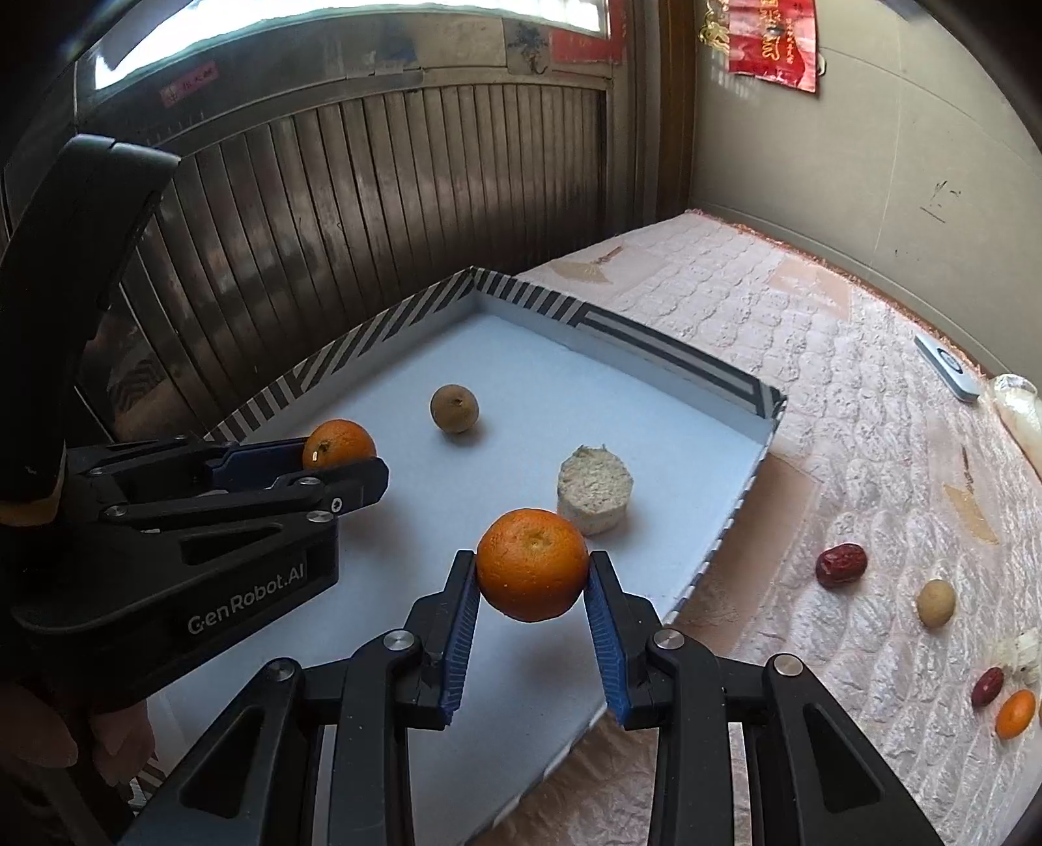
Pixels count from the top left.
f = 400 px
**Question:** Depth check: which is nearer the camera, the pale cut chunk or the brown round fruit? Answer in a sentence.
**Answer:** Depth-wise, of the pale cut chunk and the brown round fruit, the nearer is the pale cut chunk.

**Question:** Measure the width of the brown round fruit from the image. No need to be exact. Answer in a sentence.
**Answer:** Side to side, the width of the brown round fruit is about 24 millimetres.

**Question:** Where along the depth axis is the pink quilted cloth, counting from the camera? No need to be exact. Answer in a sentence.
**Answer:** Looking through the camera, the pink quilted cloth is about 212 millimetres away.

